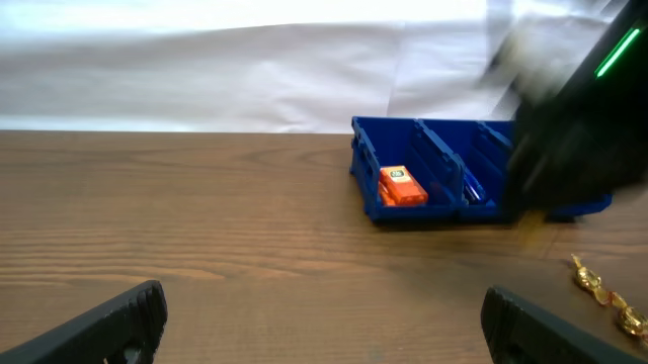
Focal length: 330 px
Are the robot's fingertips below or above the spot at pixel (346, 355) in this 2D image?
The robot's fingertips appear above the spot at pixel (346, 355) in the 2D image.
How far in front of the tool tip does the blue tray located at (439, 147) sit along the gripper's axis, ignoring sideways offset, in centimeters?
Something like 32 cm.
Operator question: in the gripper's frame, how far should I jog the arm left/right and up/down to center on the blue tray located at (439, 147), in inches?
Shift 5 in right and 3 in down.
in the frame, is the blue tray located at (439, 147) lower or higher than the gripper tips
In the frame, the blue tray located at (439, 147) appears higher than the gripper tips.
